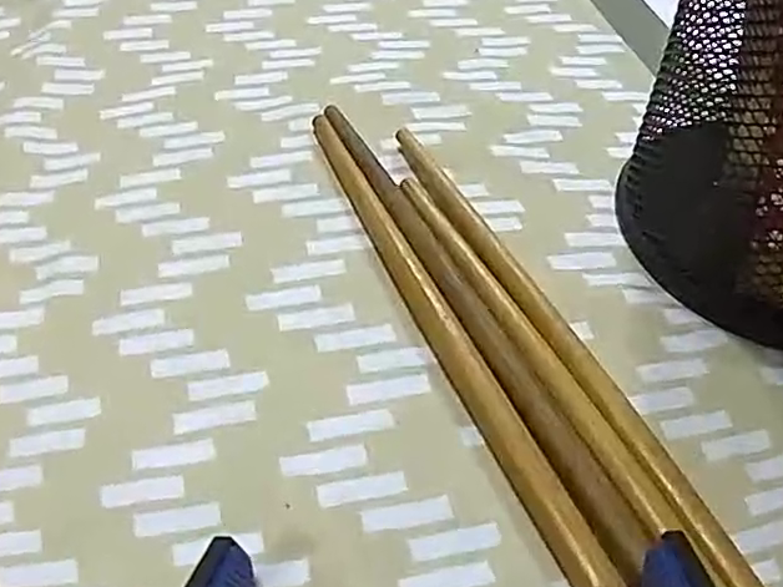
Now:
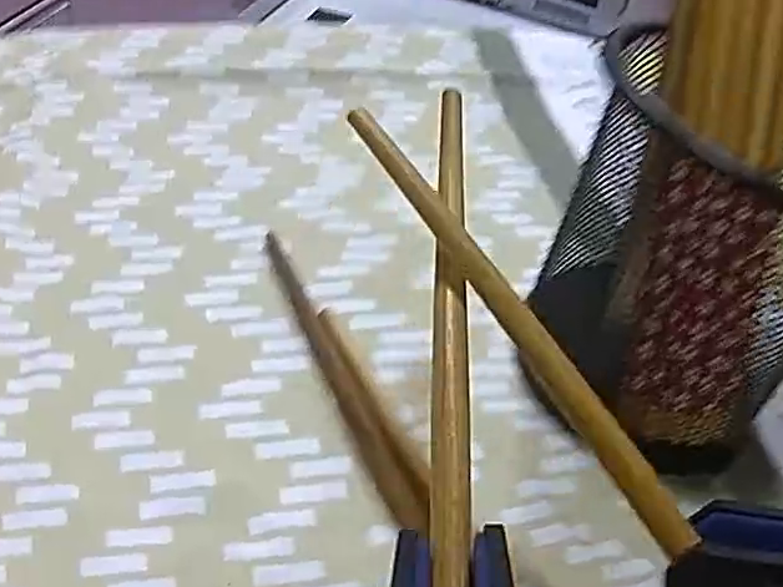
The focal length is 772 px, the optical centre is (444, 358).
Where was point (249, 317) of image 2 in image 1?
[304, 195]
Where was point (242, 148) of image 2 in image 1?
[288, 31]
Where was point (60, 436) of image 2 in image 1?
[80, 345]
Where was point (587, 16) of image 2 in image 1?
out of view
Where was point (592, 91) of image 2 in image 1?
out of view
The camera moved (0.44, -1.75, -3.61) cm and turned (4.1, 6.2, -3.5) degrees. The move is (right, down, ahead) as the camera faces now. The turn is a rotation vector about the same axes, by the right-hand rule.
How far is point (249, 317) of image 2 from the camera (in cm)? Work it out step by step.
In image 1: (304, 195)
Lens distortion: small
With the camera's turn undone = (304, 195) rotated by (-4.1, -6.2, 3.5) degrees = (227, 238)
Parallax in y = 238 - 317 = -79 px
Pixels from centre = 238 - 358 = -120 px
Depth = (focal length * move down - pixels from centre * move ahead) / parallax = (772 * (-1.75) - (-120) * (-3.61)) / (-79) = (-1351 - 433.2) / (-79) = -1784.2 / (-79) = 22.6 cm
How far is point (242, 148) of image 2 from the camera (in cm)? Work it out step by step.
In image 1: (288, 31)
Lens distortion: too large to triangulate
Depth ~ 27.3 cm
